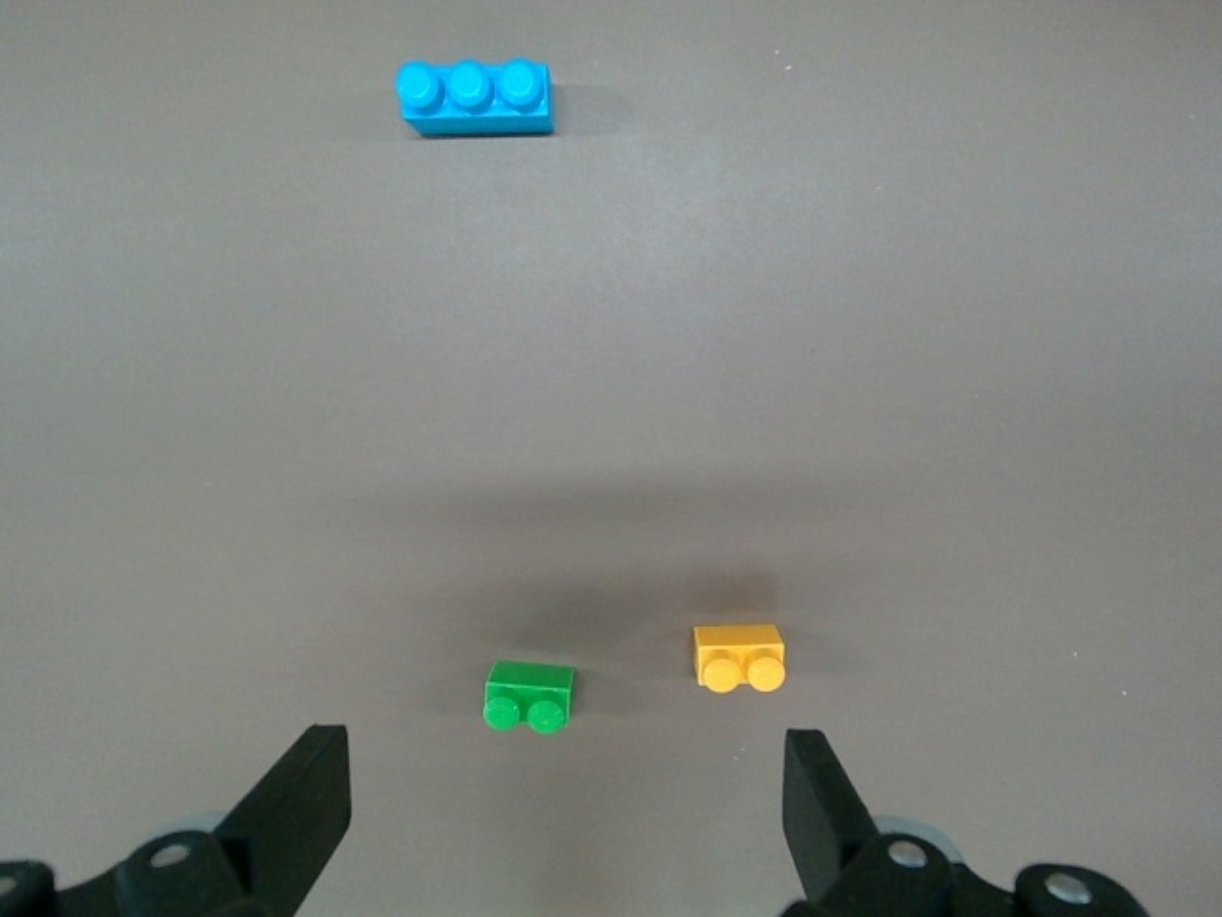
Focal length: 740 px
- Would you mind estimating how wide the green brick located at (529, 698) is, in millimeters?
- 62 mm, roughly.
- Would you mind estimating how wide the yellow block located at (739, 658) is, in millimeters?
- 64 mm, roughly.
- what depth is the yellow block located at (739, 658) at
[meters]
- Roughly 0.529 m from the viewpoint.
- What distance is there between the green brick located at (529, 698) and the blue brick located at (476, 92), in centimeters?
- Looks like 40.7 cm.
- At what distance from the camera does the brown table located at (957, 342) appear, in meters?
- 0.526 m from the camera.
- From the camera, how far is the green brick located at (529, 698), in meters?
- Maybe 0.534 m.
